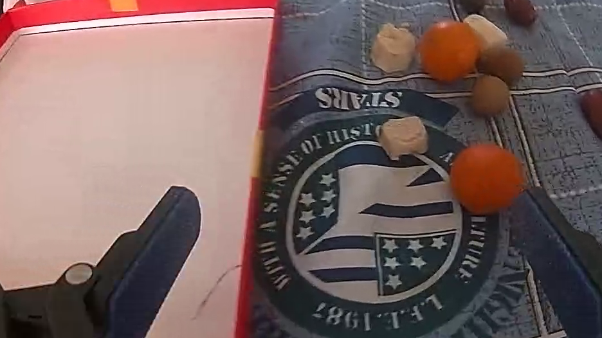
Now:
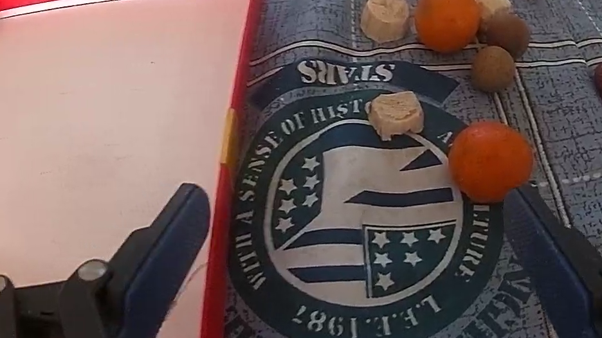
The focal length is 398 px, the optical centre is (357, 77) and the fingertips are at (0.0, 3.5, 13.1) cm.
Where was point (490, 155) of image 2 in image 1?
[486, 173]
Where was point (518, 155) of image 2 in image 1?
[511, 173]
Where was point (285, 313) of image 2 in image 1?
[306, 309]
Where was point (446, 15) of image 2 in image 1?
[448, 48]
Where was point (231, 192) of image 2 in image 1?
[257, 204]
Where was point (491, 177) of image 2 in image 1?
[487, 192]
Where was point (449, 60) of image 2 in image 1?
[451, 88]
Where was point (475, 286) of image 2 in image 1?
[473, 286]
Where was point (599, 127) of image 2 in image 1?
[586, 148]
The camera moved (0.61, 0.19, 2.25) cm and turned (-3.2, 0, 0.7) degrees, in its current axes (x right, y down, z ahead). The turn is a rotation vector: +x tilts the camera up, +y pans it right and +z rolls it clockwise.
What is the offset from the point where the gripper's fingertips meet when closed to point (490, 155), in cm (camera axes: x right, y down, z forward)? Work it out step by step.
Same point in image 1: (486, 173)
Lens distortion: small
Without the rotation = (486, 173) rotated by (3.2, 0, -0.7) degrees = (486, 148)
Shift in y = 148 - 155 = -7 px, too small to triangulate
Depth by eye ≈ 13.7 cm
Right of the camera ≈ 4.8 cm
Down from the camera ≈ 2.8 cm
From the fingertips = (right, down, depth) - fingertips = (4.8, 2.8, 13.7) - (0.0, 3.5, 13.1) = (4.8, -0.7, 0.6) cm
Between the fingers? maybe
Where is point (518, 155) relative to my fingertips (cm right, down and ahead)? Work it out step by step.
Same point in image 1: (511, 173)
Lens distortion: too large to triangulate
Depth by eye ≈ 13.8 cm
Right of the camera ≈ 6.0 cm
Down from the camera ≈ 2.9 cm
From the fingertips = (right, down, depth) - fingertips = (6.0, 2.9, 13.8) - (0.0, 3.5, 13.1) = (6.0, -0.6, 0.7) cm
Between the fingers? no
